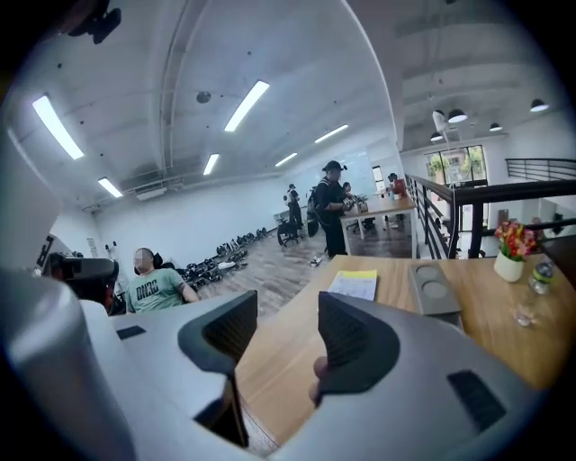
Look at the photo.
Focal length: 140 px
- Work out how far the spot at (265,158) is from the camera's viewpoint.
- 5875 mm
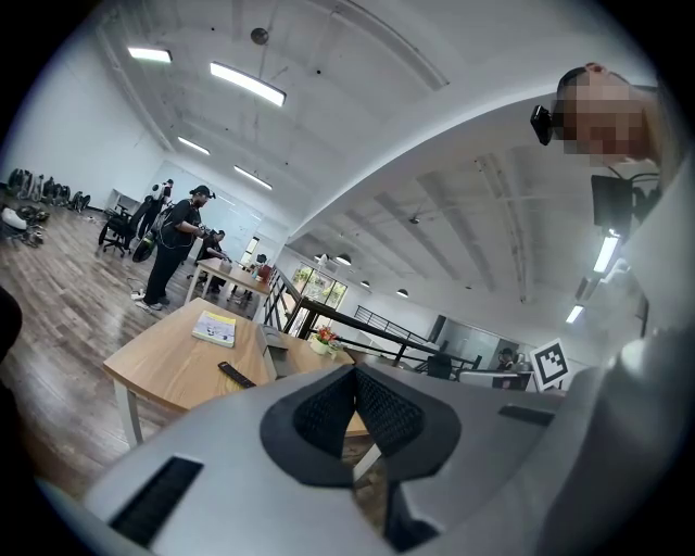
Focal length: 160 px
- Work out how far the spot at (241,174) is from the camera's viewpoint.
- 4046 mm
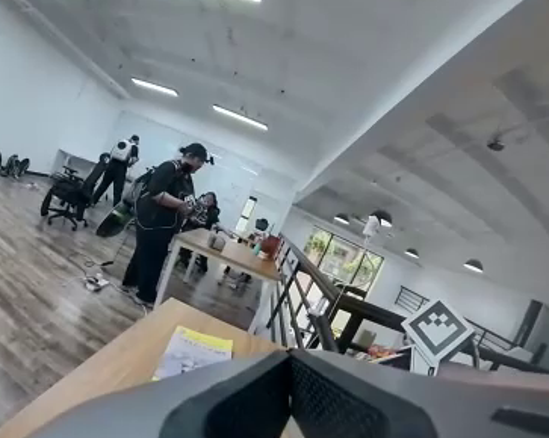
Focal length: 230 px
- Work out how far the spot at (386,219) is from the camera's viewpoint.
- 4210 mm
